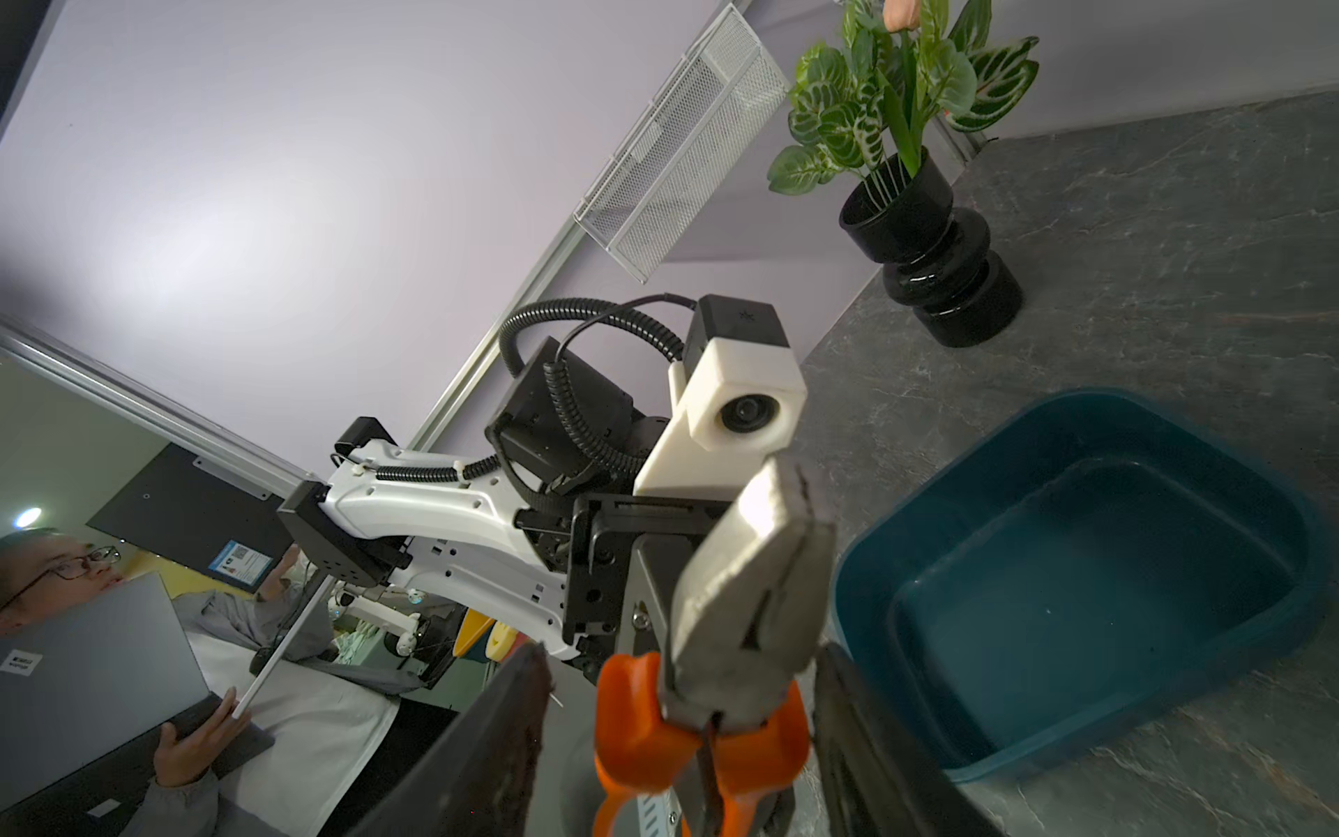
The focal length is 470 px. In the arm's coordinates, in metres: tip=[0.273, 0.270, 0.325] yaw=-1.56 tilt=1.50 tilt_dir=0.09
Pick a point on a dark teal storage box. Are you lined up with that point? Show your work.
Dark teal storage box: pixel (1104, 565)
Where the gripper would land if it went straight down: (680, 676)
Offset right in the image ≈ 0.072 m
Offset up in the image ≈ 0.155 m
Image right, in the arm's axes = (cos(yaw), sin(yaw)) = (cos(-1.56), sin(-1.56)) = (0.011, -1.000)
Image up, in the arm's axes = (-sin(yaw), cos(yaw)) = (1.000, 0.011)
Move = offset right * image right + offset up * image up = 0.072 * (0.011, -1.000) + 0.155 * (1.000, 0.011) = (0.156, -0.070) m
Goal = tip + move = (0.273, 0.270) + (0.156, -0.070) = (0.429, 0.200) m
Distance to move = sqrt(0.156^2 + (-0.070)^2) = 0.171 m
Lined up (within 0.02 m)? 0.171 >= 0.02, so no
